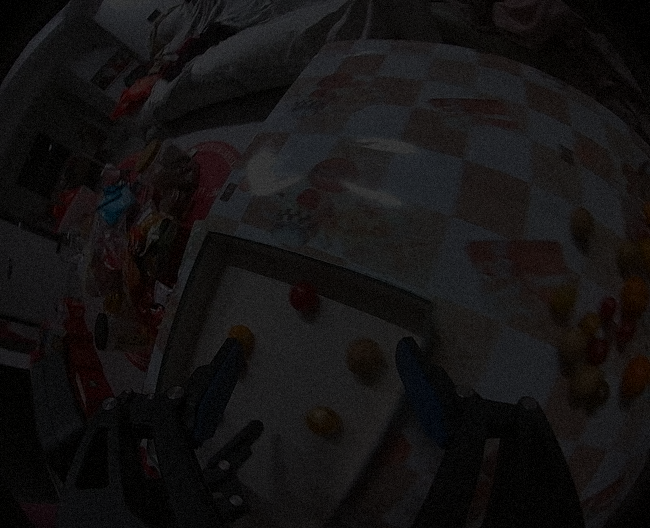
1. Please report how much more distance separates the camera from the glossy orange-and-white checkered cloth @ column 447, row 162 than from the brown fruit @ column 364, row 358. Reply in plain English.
Looks like 30 millimetres.
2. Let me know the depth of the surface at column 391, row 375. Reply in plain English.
The depth is 164 millimetres.
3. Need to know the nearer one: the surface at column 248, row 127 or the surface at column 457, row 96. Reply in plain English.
That's the surface at column 457, row 96.
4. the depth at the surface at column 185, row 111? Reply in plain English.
Its depth is about 1400 millimetres.
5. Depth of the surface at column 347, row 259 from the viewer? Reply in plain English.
Looks like 201 millimetres.
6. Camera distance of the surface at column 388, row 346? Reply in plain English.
Depth: 170 millimetres.
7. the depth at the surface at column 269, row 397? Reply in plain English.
The depth is 192 millimetres.
